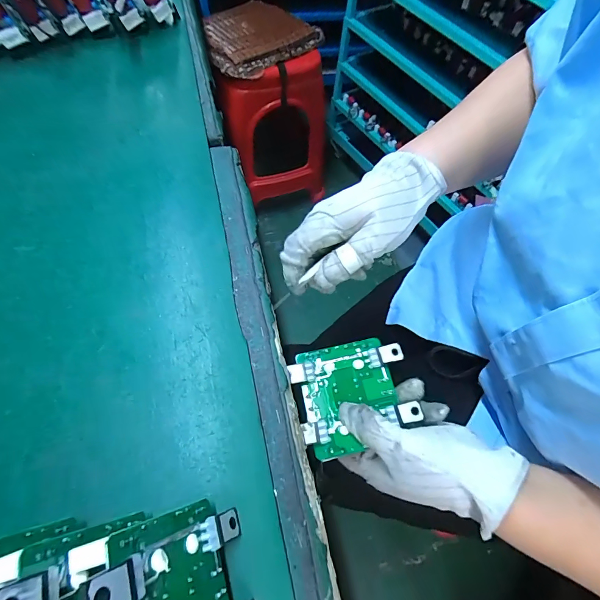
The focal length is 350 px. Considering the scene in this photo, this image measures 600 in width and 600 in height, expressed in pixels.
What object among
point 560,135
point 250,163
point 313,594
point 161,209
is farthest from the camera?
point 250,163

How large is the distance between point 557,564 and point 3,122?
615 mm

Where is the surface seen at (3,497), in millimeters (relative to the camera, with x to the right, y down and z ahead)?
(-181, 121, 215)

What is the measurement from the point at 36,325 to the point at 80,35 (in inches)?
15.99

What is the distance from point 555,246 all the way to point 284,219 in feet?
3.661

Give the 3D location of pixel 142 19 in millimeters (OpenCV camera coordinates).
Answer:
(-203, -362, 454)

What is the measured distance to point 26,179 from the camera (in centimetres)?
33.3

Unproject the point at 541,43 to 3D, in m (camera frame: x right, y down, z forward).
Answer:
(0.195, -0.207, 0.284)

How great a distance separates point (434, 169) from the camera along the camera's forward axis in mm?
260

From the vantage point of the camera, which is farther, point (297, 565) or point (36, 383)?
point (36, 383)

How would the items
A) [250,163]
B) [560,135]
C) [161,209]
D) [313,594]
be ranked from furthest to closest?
[250,163], [161,209], [560,135], [313,594]

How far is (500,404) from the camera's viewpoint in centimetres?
31.9

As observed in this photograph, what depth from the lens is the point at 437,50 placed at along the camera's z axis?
0.965m

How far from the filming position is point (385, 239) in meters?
0.254

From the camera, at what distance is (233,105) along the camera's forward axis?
0.928 meters

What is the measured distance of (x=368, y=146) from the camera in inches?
56.28

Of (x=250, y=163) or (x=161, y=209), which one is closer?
(x=161, y=209)

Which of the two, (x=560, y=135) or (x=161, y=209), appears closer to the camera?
(x=560, y=135)

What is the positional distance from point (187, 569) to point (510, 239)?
0.948 ft

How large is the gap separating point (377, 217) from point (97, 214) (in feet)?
0.830

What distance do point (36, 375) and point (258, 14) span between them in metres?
1.118

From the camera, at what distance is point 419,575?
824 mm

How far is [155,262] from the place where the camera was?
0.996 ft
